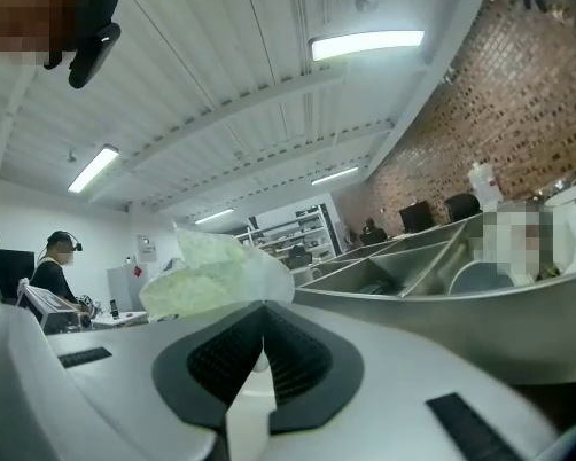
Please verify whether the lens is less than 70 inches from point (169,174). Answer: no
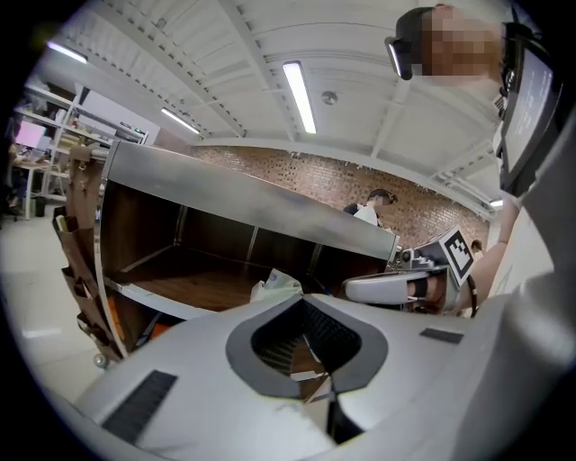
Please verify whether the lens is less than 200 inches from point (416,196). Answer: yes
